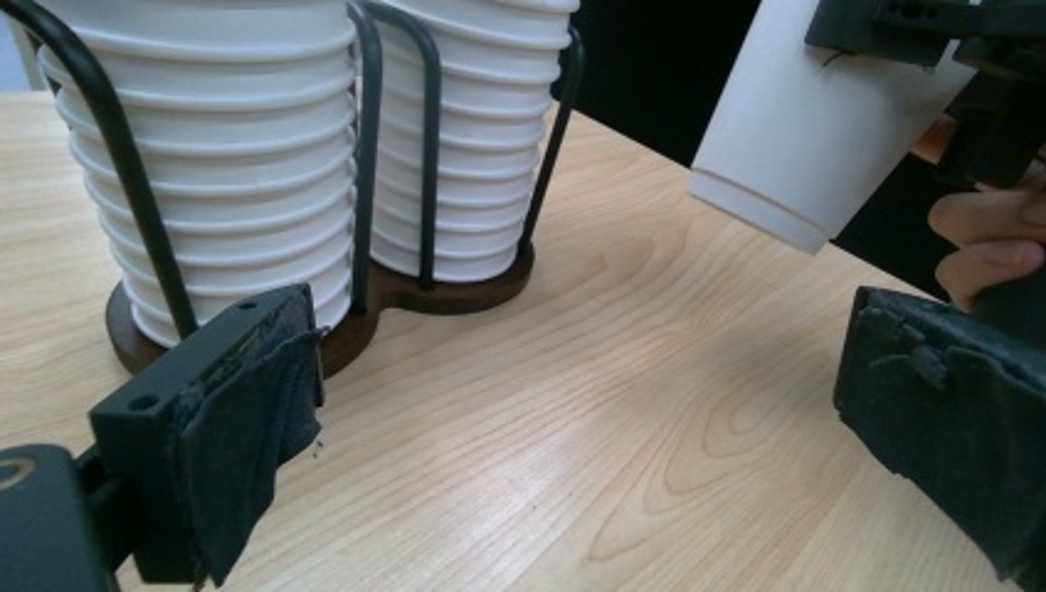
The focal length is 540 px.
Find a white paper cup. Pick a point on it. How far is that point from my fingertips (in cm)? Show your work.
Where the fingertips would meet: pixel (571, 326), depth ≈ 11.2 cm
White paper cup: pixel (822, 117), depth ≈ 18.3 cm
Forward = object depth − fingertip depth = 18.3 − 11.2 = 7.1 cm
Right of the fingertips ≈ 9.4 cm
Down from the fingertips ≈ -6.8 cm
Total distance = √(forward² + right² + down²) = √(7.1² + 9.4² + (-6.8)²) = 13.6 cm
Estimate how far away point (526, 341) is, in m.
0.261
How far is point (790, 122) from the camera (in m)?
0.188
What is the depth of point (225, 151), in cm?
15.0
